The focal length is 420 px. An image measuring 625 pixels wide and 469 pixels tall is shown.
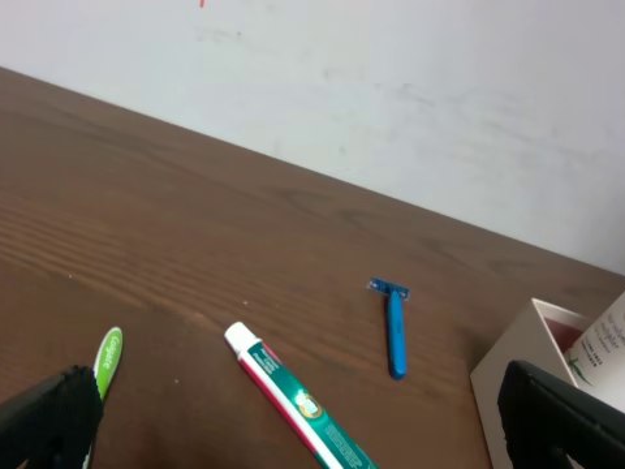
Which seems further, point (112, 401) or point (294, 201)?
point (294, 201)

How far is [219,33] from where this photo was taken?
536mm

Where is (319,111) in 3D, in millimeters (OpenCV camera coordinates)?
(9, -167, 574)

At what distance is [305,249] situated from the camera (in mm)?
443

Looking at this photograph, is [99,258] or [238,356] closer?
[238,356]

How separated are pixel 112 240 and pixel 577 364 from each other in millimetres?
365

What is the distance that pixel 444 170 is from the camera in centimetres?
60.1

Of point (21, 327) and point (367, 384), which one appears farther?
point (367, 384)

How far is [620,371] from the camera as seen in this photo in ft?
0.861

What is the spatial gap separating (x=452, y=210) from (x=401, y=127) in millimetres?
149

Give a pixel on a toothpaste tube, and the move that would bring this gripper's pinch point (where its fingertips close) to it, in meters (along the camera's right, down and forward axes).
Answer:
(293, 404), offset (-0.006, 0.072, 0.169)

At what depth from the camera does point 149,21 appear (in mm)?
535

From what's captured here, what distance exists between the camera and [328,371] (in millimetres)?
317

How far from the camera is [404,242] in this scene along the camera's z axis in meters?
0.525

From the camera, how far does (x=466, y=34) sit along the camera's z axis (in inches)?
20.22

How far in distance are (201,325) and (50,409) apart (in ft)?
0.791

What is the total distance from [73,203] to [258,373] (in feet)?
0.804

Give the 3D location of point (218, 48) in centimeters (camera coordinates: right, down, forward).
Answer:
(-12.4, -24.2, 54.5)
